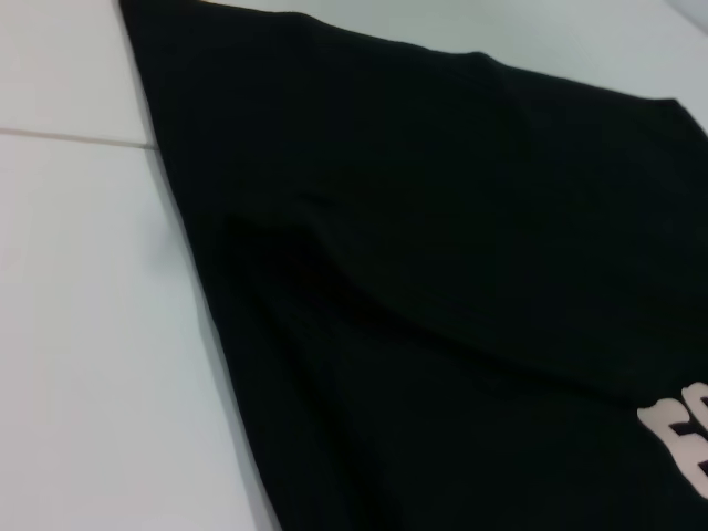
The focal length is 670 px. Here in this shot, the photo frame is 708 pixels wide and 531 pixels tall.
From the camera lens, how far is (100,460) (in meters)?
0.20

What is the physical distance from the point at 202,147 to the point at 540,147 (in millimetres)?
245

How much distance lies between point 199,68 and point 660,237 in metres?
0.30

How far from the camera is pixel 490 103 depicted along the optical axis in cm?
47.5

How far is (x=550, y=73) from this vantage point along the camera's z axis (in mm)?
581

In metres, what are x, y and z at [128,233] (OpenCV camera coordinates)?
(-0.085, -0.014, 0.265)

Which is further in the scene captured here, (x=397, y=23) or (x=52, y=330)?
(x=397, y=23)

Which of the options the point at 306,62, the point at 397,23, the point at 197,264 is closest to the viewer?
the point at 197,264

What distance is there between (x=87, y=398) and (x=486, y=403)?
5.76 inches

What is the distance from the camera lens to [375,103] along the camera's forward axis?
1.354 feet

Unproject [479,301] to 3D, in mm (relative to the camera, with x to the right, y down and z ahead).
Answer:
(62, 15, 314)

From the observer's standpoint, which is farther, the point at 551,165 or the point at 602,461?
the point at 551,165

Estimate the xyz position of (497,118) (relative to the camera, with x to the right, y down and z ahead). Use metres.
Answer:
(0.103, -0.103, 0.463)

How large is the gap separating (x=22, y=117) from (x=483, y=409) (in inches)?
8.88

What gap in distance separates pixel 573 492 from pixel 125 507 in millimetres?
157

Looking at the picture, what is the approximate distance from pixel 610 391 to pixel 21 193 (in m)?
0.26

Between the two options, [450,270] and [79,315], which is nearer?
[79,315]

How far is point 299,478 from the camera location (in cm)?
21.6

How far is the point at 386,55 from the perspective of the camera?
1.526ft

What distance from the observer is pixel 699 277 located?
0.42m

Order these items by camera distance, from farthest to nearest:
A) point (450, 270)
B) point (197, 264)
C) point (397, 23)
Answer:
point (397, 23) > point (450, 270) > point (197, 264)

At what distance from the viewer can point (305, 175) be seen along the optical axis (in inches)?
12.98

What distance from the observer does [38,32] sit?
333mm
